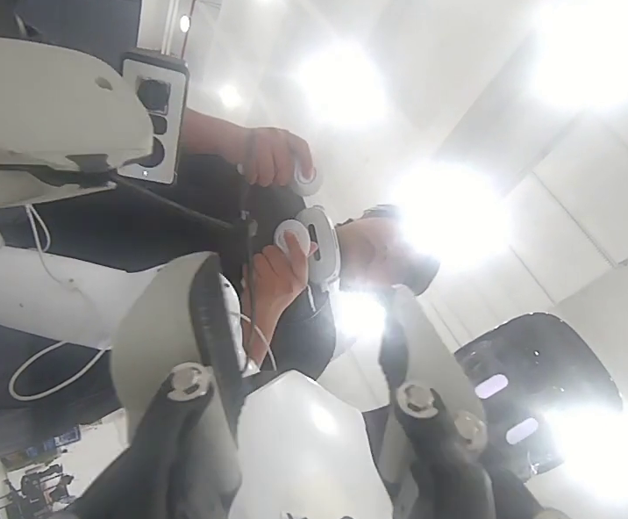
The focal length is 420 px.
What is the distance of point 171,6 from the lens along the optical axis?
7.88 m

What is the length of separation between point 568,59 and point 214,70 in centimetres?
566.1

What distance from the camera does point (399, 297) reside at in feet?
0.41

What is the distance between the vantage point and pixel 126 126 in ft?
0.39

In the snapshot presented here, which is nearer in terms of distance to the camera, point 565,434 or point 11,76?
point 11,76

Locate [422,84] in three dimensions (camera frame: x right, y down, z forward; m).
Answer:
(1.434, -2.303, 5.742)

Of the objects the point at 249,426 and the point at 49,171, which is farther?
the point at 249,426

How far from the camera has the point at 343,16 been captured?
6.17 meters

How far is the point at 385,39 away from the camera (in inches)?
232.52

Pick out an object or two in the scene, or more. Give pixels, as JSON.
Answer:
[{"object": "zip tie", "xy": [195, 212]}]

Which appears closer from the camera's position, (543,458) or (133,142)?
(133,142)

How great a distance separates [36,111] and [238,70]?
8207 mm

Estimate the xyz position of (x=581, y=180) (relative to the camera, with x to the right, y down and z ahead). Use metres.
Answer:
(3.086, -0.911, 4.853)

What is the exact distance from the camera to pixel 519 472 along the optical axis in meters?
0.38

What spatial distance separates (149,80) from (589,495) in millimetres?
5258

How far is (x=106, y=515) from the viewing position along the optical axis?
63 mm

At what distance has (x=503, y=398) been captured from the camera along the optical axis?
15.86 inches

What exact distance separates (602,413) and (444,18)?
5966mm
